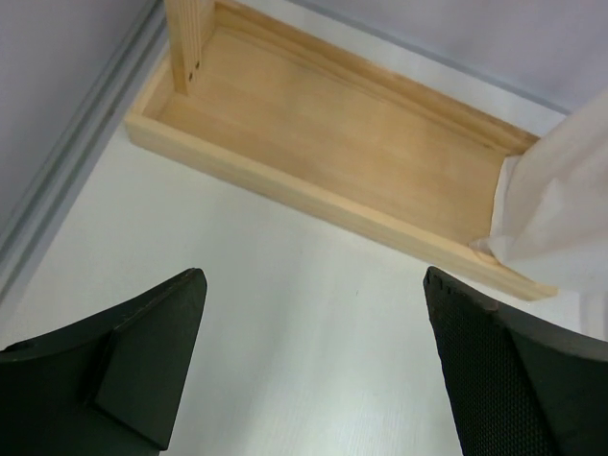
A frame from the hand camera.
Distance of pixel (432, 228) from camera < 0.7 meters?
yes
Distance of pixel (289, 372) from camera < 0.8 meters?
yes
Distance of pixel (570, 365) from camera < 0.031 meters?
no
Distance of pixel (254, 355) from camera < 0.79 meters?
yes
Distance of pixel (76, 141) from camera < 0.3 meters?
no
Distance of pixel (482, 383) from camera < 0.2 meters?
yes
